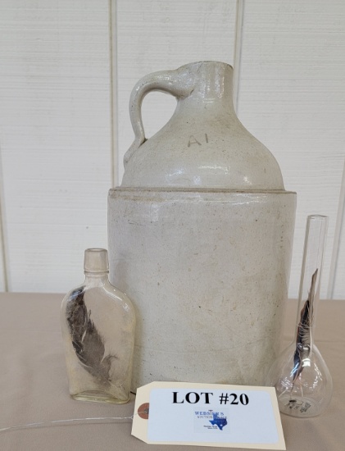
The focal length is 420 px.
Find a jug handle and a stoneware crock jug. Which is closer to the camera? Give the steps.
Jug handle: pixel (147, 86), depth ≈ 48.1 cm
Stoneware crock jug: pixel (202, 236), depth ≈ 42.7 cm
Depths: 42.7 < 48.1
Closer to the camera: stoneware crock jug
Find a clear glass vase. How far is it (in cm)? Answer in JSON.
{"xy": [301, 353], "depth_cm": 46.0}
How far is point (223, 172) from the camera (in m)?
0.430
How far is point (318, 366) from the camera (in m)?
0.460
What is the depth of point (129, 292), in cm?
46.6
